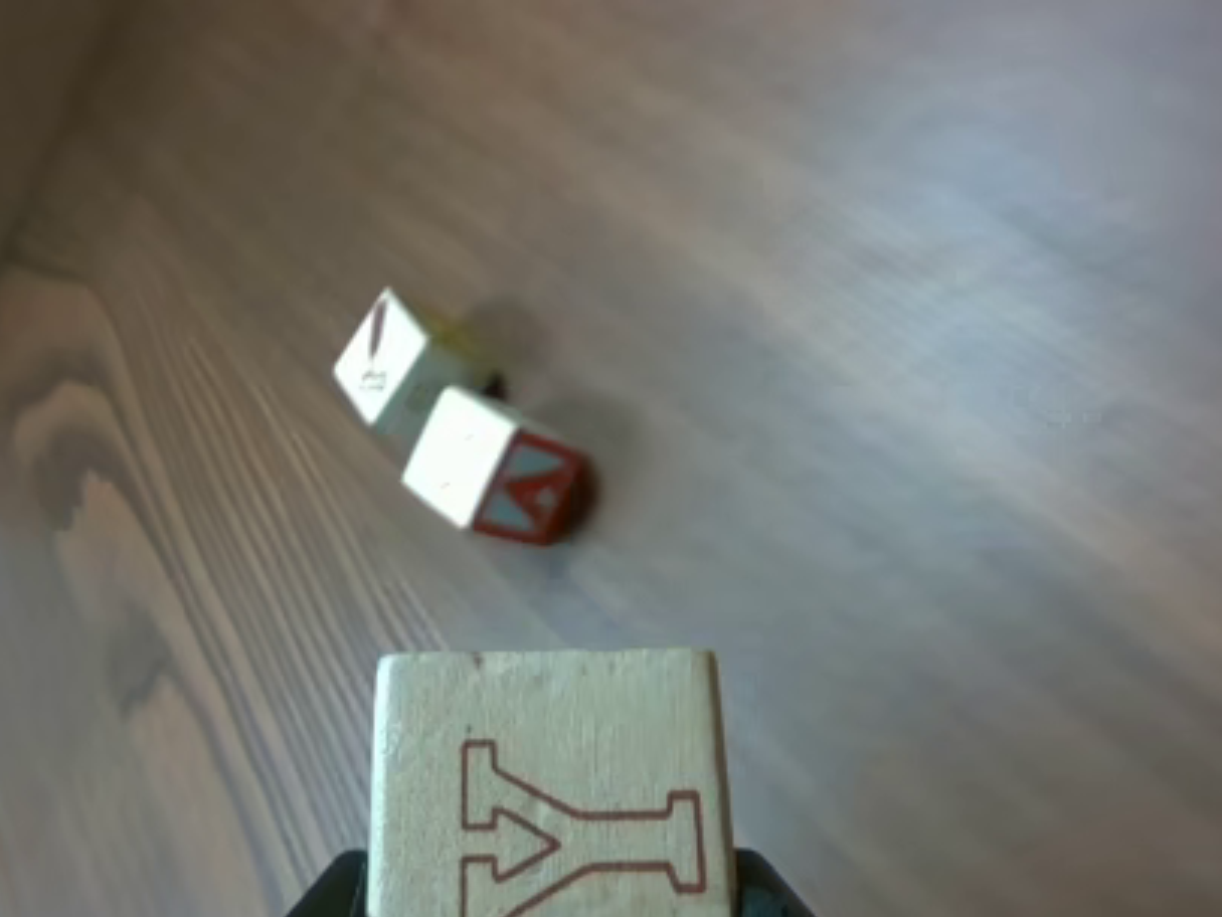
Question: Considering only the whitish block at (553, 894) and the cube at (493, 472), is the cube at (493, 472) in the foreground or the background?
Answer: the background

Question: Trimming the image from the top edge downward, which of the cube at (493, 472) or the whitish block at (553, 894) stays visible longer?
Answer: the whitish block

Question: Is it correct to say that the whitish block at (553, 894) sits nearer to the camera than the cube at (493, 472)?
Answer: yes

